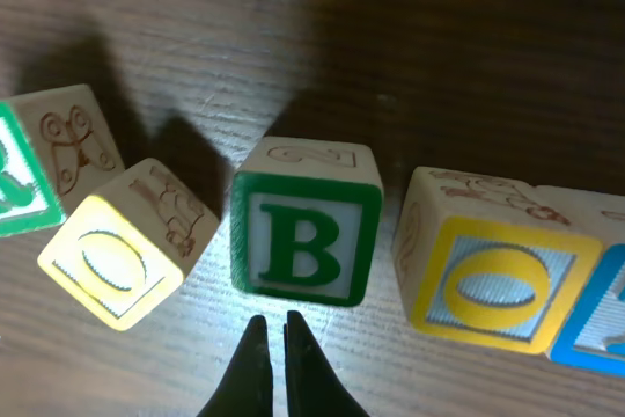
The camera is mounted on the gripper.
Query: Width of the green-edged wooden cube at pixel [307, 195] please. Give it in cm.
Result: roughly 2.9 centimetres
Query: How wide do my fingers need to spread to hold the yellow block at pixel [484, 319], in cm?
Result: roughly 2.9 centimetres
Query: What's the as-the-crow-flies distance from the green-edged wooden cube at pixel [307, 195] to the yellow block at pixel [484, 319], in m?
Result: roughly 0.046 metres
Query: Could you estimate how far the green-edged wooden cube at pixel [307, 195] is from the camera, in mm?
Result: roughly 73 millimetres
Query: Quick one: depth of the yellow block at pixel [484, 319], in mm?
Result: roughly 78 millimetres
